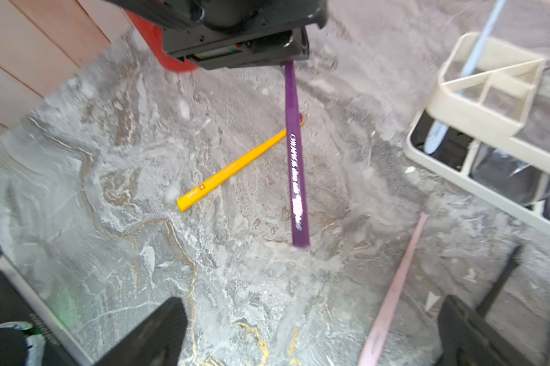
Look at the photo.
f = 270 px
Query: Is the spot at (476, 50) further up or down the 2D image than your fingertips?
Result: up
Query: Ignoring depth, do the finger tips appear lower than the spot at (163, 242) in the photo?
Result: yes
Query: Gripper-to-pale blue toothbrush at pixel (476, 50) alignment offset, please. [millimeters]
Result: 148mm right / 63mm up
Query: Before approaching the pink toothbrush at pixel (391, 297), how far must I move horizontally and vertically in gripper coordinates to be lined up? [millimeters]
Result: 75mm right / 143mm down
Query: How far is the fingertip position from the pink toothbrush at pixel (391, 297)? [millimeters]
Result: ~200mm
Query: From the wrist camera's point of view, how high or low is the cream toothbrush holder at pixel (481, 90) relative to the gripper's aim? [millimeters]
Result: 33mm up
